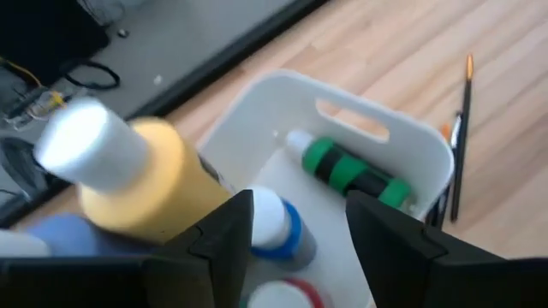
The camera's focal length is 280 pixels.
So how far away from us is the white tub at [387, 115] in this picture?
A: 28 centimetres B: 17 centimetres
B
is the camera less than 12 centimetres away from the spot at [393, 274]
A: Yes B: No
A
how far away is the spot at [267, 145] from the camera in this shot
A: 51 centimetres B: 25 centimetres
B
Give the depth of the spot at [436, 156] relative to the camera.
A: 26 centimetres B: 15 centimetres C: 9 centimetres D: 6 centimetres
B
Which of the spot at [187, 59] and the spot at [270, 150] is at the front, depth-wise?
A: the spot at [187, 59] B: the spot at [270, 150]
B
